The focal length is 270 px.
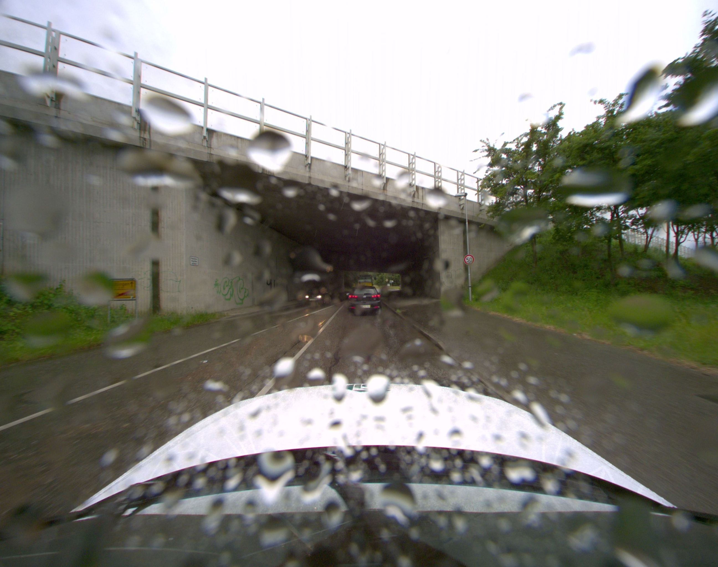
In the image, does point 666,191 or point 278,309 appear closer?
point 666,191

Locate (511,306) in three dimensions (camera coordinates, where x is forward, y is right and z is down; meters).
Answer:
(11.12, 6.09, 1.02)

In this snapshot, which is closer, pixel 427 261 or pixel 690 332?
pixel 690 332

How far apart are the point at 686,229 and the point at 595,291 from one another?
13.4ft

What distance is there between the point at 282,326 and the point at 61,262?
31.3 ft

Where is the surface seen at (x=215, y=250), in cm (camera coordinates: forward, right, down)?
(1537, -848, -175)

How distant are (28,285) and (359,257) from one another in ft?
126

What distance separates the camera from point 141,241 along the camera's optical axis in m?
12.1

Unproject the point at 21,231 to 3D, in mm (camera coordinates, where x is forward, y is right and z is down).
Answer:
(10330, -13168, -1934)

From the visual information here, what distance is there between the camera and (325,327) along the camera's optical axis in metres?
9.61

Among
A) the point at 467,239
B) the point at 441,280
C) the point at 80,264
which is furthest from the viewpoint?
the point at 467,239

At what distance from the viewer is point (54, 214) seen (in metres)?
10.8

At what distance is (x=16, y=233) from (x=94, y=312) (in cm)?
507

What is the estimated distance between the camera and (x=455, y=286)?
864 inches

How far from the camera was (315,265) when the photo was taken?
37461mm

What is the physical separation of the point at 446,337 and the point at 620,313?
7045 mm

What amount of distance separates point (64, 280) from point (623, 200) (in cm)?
2285

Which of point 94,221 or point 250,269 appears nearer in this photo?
point 94,221

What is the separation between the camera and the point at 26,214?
10400 mm

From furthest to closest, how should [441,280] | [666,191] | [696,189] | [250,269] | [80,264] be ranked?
[441,280] > [250,269] > [80,264] > [666,191] > [696,189]

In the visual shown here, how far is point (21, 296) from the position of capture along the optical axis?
8.33 metres

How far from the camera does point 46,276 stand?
417 inches

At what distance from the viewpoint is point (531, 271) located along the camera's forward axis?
62.2 ft
